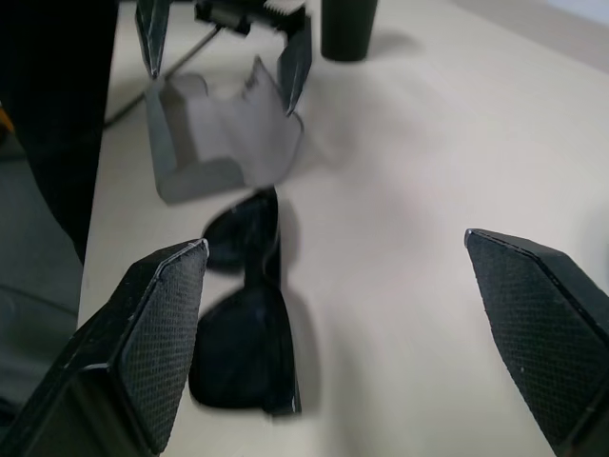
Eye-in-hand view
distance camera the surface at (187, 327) 8.5 centimetres
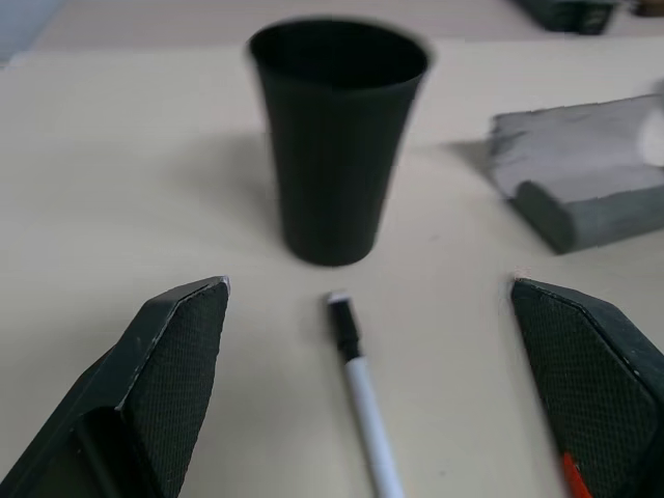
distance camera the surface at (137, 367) 6.2 centimetres
